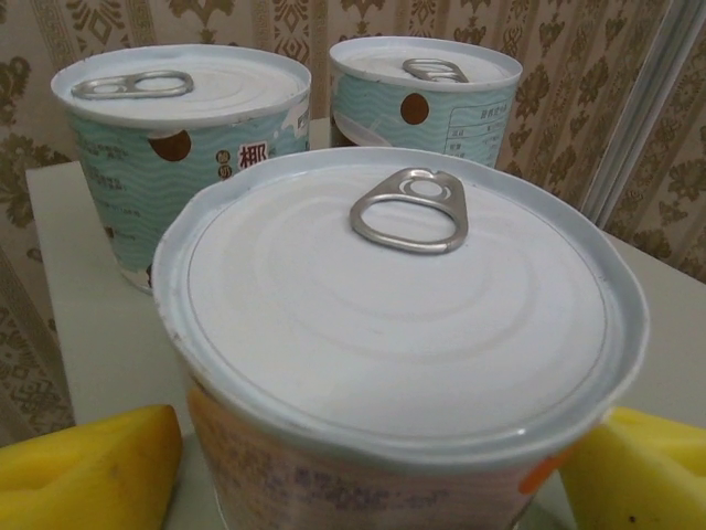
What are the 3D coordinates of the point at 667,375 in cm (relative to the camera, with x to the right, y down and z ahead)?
(9.5, 3.4, 13.0)

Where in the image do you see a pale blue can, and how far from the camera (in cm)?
(178, 155), 11.1 cm

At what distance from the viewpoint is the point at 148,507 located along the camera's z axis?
8.1 centimetres

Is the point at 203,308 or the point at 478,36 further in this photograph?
the point at 478,36

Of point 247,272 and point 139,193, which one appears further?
point 139,193

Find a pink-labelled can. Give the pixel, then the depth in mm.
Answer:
[397, 320], 63 mm

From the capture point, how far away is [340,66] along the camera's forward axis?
0.15 metres

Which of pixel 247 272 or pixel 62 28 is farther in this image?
pixel 62 28

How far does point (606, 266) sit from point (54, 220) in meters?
0.20

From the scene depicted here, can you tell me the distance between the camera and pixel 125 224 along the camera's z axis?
12.8cm

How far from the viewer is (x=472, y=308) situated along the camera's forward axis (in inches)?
2.59

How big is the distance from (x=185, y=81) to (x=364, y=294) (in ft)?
0.35

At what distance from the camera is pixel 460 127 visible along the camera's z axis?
0.495 feet

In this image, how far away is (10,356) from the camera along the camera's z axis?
370mm

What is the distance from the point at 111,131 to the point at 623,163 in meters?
0.88

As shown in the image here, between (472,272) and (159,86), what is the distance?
11.3 centimetres

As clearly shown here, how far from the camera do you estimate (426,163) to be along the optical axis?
0.10 m

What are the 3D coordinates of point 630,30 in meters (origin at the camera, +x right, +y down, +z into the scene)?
(0.397, -0.341, 0.617)

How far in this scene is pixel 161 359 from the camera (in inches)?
4.90
